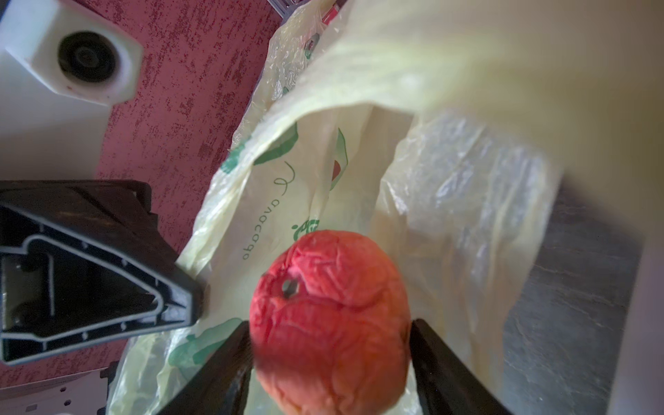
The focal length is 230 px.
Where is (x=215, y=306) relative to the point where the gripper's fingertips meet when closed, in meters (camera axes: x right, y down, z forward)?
(-0.051, -0.007, 0.009)

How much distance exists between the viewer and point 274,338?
0.257 ft

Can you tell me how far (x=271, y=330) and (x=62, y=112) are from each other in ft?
0.433

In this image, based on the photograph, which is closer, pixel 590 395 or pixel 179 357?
pixel 179 357

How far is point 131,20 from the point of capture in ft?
1.473

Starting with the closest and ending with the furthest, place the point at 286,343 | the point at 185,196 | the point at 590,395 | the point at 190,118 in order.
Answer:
the point at 286,343 < the point at 590,395 < the point at 190,118 < the point at 185,196

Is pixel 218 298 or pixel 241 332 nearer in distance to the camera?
pixel 241 332

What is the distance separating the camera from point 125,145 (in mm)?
498

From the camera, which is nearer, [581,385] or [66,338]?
[66,338]

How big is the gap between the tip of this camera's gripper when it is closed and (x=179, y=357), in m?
0.067

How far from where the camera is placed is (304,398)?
0.073 m

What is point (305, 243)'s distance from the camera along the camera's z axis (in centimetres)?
9.3

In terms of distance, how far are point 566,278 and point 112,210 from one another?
1.005 ft

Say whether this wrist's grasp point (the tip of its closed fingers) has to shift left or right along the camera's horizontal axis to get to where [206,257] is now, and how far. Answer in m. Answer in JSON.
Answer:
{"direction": "left", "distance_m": 0.052}

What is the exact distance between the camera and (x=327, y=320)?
77 mm

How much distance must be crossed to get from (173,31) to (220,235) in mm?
602

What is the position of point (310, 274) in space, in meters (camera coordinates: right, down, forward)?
(-0.006, 0.024, 0.085)

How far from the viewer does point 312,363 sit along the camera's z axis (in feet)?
0.241

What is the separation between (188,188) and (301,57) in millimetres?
424

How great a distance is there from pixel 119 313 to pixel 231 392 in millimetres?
61

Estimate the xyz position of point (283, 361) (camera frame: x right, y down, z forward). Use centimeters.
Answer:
(-1.4, 4.8, 7.6)

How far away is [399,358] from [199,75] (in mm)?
665

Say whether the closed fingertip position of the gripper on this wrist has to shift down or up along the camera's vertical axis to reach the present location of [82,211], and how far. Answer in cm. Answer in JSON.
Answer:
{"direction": "up", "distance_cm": 4.7}

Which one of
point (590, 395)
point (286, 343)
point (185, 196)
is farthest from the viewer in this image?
point (185, 196)

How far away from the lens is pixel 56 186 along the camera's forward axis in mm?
102

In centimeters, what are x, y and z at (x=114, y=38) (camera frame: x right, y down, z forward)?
(-9.2, -6.6, 10.0)

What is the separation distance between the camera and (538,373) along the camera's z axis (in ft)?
0.604
